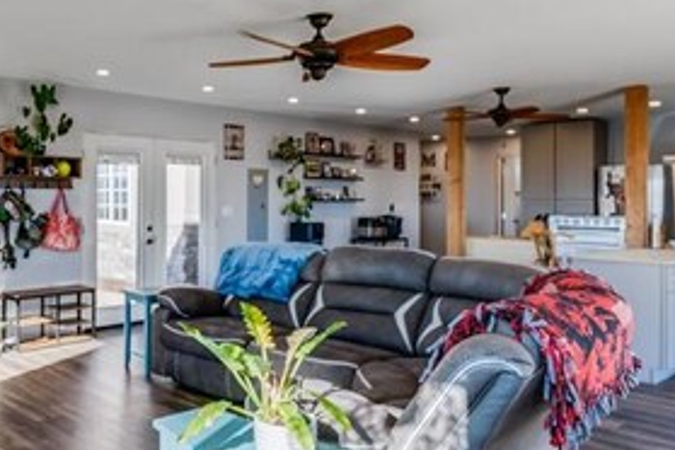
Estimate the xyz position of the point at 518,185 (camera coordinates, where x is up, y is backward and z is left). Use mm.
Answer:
(651, -11451, -2681)

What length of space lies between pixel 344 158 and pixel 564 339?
727 cm

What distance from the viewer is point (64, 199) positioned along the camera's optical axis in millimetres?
5910

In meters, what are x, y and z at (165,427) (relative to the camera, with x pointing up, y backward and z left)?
(-0.68, -2.19, 0.58)

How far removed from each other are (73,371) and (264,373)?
3.47m

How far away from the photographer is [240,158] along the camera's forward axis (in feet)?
26.1

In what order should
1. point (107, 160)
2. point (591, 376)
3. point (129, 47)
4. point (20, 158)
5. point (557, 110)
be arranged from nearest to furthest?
point (591, 376) < point (129, 47) < point (20, 158) < point (107, 160) < point (557, 110)

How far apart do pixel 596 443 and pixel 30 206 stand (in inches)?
183

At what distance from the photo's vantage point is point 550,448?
9.03ft

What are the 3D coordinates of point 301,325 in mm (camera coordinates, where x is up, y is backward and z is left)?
(-677, -4619, 284)

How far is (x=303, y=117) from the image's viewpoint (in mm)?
8835

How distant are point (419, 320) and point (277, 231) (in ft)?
15.0

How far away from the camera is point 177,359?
464 centimetres

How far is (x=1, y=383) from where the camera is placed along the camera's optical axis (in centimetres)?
447

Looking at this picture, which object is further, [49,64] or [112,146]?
[112,146]

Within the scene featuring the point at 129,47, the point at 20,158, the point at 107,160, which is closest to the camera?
the point at 129,47

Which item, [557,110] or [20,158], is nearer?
[20,158]

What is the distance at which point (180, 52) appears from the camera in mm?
4812

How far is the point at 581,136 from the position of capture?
9.87m

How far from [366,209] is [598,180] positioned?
2.97m

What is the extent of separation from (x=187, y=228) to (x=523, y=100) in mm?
3903

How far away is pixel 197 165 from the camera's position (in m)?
7.45

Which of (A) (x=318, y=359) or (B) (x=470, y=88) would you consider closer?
(A) (x=318, y=359)
